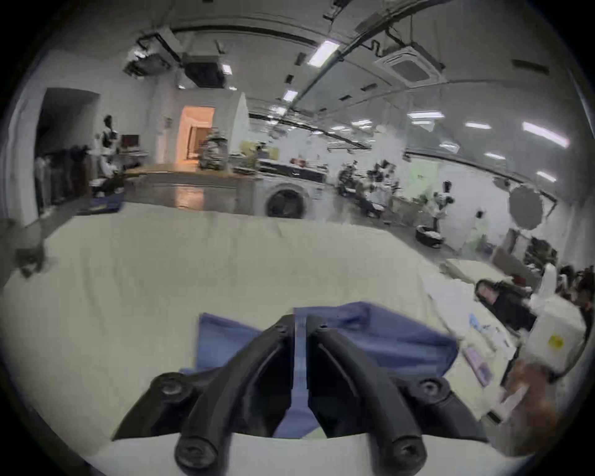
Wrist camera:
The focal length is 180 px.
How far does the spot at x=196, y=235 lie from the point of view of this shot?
59.8 centimetres
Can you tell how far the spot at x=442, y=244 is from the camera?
330.8 centimetres
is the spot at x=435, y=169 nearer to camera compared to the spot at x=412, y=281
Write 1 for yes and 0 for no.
0
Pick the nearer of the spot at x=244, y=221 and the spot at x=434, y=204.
The spot at x=244, y=221
